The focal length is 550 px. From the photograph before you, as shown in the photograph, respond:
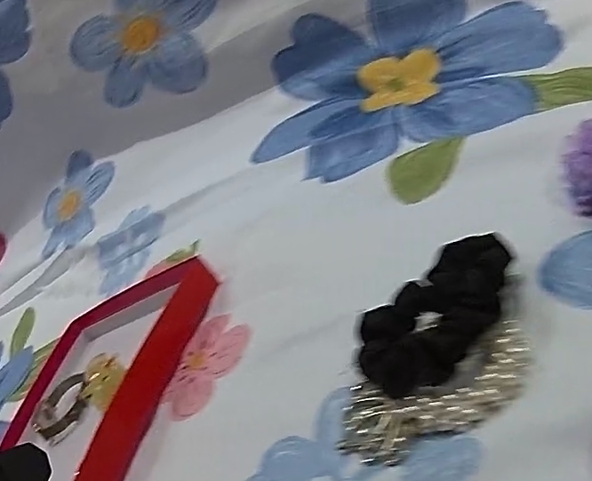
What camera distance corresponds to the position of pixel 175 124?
23.87 inches

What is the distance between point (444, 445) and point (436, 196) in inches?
6.78

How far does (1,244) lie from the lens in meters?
0.768

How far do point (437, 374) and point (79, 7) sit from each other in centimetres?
58.9

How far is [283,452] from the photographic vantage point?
0.239m

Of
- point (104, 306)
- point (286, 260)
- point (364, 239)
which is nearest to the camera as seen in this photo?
point (364, 239)

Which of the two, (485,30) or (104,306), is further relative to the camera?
(104,306)

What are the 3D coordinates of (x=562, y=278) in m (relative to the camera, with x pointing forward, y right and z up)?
(0.222, 0.117, -0.014)

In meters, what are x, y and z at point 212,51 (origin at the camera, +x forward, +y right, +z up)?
(0.561, -0.097, 0.205)

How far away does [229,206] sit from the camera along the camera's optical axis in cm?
47.0

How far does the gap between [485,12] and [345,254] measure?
0.298m

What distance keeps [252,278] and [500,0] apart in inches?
13.41

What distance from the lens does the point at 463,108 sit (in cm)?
39.6

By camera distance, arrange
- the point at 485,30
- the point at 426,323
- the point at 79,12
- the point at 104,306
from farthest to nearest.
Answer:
the point at 79,12 > the point at 104,306 > the point at 485,30 > the point at 426,323

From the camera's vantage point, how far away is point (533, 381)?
0.188 m

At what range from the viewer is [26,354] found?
564mm

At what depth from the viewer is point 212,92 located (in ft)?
1.900

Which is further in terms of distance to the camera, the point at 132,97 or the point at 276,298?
the point at 132,97

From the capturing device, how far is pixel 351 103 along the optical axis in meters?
0.495

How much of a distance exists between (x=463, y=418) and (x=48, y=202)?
0.665 metres

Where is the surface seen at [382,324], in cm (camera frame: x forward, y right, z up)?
(23.2, 3.7, -3.6)

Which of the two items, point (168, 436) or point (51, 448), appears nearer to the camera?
point (168, 436)

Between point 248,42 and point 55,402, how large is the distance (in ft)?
1.272
